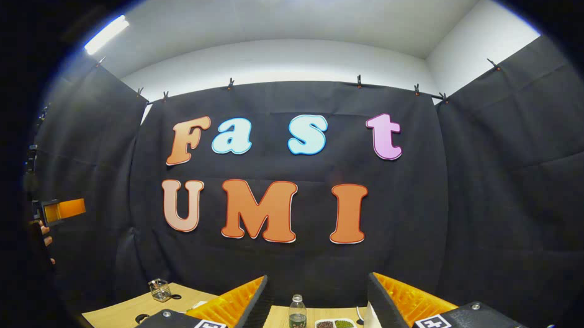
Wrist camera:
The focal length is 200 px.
Input: In this picture, how far from the camera is pixel <336, 294>?
[A] 149 cm
[B] 35 cm
[C] 72 cm
[D] 306 cm
Output: C
Input: Say which is nearer to the lens: pixel <324, 216> or pixel <428, 310>.
[A] pixel <324, 216>
[B] pixel <428, 310>
Output: B
Input: Pixel <423, 162> is how far from the camera?
[A] 333 cm
[B] 86 cm
[C] 169 cm
Output: B
Input: How much farther from the camera is pixel <172, 70> than pixel <336, 309>?
[A] 128 cm
[B] 63 cm
Output: A
Input: Straight-line distance, pixel <428, 310> to pixel <423, 162>?
[A] 167 cm
[B] 101 cm
[C] 277 cm
Output: B
